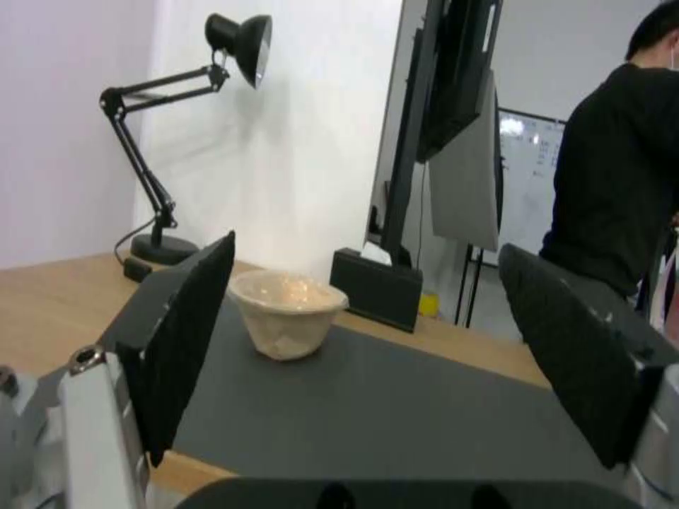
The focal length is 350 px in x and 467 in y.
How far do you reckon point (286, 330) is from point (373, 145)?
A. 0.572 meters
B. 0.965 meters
A
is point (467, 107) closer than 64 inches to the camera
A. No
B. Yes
B
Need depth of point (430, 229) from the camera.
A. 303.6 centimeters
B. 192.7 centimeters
A
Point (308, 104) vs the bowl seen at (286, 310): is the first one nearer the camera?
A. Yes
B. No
B
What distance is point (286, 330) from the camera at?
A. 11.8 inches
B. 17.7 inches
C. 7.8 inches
B
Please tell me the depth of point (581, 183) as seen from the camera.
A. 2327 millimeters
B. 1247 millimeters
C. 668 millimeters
B
